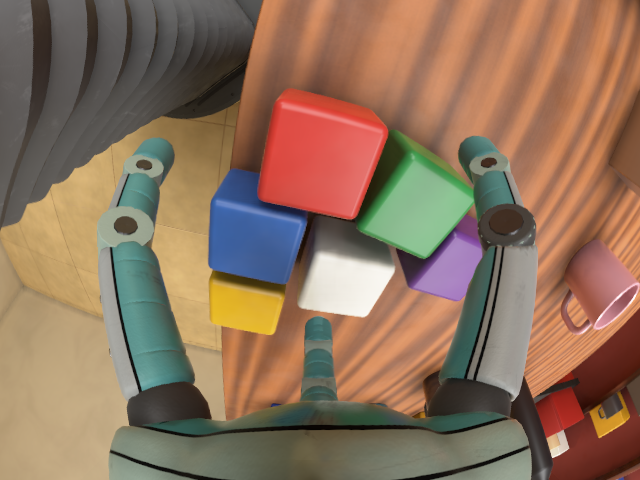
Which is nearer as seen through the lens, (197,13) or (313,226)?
(313,226)

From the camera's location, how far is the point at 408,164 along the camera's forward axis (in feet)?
0.462

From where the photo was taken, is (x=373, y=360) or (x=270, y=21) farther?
(x=373, y=360)

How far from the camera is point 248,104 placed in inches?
6.47

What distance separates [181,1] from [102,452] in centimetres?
223.1

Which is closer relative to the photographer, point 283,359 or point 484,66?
point 484,66

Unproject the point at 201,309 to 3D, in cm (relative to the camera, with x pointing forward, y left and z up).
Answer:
(164.6, 75.8, -44.5)

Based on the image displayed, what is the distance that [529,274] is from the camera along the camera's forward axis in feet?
0.182

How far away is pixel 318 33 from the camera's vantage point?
0.137 meters

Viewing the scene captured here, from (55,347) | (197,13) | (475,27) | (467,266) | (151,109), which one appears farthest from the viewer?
(55,347)

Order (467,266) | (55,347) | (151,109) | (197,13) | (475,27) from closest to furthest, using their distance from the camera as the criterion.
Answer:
(475,27) → (467,266) → (197,13) → (151,109) → (55,347)

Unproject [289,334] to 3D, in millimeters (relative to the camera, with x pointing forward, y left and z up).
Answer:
(322, 37, -114)

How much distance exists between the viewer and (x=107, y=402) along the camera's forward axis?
1.320 meters

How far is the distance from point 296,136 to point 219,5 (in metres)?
0.473

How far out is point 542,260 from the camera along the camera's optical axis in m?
0.258

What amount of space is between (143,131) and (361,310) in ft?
3.856

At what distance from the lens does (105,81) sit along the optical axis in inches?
6.09

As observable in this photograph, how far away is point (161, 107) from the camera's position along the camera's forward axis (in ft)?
1.415

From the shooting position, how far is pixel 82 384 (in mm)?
1319

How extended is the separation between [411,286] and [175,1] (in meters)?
0.397

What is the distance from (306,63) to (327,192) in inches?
3.31

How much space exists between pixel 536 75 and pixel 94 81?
342 mm

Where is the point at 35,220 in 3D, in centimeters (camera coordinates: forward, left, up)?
(117.5, 189.9, 13.0)
